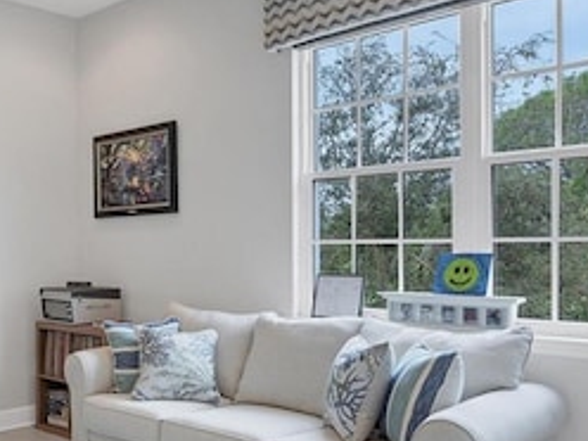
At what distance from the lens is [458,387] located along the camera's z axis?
2.65 metres

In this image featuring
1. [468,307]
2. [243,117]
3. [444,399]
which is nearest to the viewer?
[444,399]

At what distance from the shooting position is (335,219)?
3.88 metres

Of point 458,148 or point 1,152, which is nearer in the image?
point 458,148

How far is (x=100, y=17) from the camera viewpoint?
488 centimetres

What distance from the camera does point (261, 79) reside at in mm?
4074

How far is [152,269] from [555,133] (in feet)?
7.82

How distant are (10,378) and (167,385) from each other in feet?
5.53

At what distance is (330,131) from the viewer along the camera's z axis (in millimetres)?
3938

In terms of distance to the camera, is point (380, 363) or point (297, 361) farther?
point (297, 361)

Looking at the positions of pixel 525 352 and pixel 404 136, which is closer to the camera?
pixel 525 352

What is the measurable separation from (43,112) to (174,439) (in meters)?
2.69

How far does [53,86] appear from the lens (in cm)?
483

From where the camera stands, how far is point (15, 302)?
14.8ft

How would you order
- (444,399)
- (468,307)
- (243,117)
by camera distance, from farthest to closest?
(243,117) > (468,307) > (444,399)

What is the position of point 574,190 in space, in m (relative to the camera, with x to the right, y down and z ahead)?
(1.06, -0.11, 3.22)

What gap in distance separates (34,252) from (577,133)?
3199mm

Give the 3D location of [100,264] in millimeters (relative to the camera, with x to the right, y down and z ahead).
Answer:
(-1325, 300, 4836)

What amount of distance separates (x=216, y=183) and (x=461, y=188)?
141cm

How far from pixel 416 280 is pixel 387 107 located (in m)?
0.85

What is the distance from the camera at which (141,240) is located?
4613 millimetres

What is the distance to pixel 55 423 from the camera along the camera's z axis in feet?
14.6

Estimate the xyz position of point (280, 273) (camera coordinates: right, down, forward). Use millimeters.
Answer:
(-89, 287, 3948)
